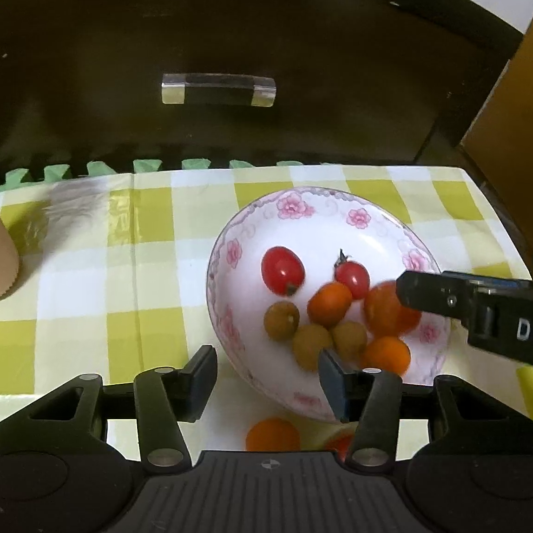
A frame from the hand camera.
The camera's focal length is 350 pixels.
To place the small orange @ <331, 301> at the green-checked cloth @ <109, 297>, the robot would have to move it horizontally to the left in the image.
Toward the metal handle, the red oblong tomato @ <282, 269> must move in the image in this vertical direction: up.
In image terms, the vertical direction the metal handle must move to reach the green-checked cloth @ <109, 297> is down.
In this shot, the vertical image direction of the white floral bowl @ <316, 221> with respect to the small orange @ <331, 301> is up.
